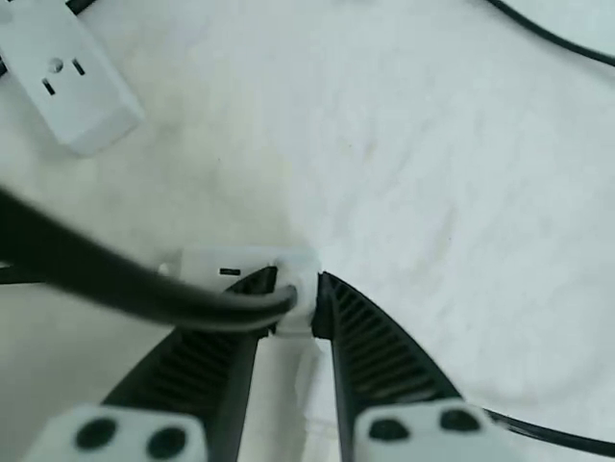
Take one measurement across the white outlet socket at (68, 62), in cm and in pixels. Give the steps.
Actual span ≈ 2.9 cm
Edge pixels: (26, 94), (96, 42)
Span in pixels = sqrt((96 - 26)^2 + (94 - 42)^2) = 87 px
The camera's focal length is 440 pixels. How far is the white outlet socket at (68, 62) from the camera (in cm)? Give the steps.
Distance from the camera = focal length * actual span / span in pixels = 440 * 2.9 / 87 = 14.7 cm
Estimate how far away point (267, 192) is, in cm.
16.6
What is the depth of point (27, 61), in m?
0.15
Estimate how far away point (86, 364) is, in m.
0.15
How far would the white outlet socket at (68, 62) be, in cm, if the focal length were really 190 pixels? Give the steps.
Distance from the camera = focal length * actual span / span in pixels = 190 * 2.9 / 87 = 6.3 cm
